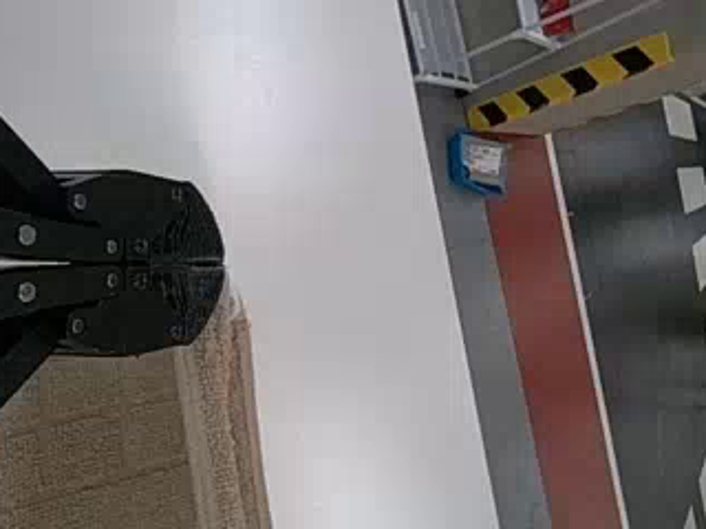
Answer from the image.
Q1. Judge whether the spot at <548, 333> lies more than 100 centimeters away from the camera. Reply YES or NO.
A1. YES

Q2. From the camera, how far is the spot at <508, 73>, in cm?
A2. Roughly 188.9 centimeters.

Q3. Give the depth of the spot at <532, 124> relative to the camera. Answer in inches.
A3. The spot at <532, 124> sits about 91.7 inches away.

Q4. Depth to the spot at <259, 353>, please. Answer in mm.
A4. About 316 millimeters.

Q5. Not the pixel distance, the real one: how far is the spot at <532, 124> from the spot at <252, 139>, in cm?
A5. The distance is about 230.4 centimeters.

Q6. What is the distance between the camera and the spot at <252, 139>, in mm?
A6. It's 331 millimeters away.

